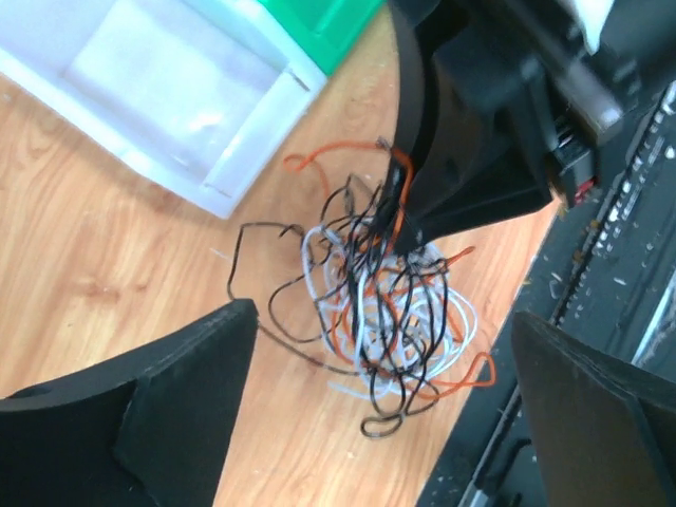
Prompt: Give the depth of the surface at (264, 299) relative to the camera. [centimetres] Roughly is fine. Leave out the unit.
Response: 35

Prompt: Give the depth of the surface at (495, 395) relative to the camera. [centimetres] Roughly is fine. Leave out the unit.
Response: 34

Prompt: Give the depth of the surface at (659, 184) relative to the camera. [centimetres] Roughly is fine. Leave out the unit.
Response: 32

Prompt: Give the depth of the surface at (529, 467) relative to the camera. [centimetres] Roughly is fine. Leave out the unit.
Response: 32

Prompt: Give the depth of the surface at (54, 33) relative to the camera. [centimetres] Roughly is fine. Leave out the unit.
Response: 33

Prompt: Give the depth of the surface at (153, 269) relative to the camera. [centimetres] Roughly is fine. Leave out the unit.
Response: 36

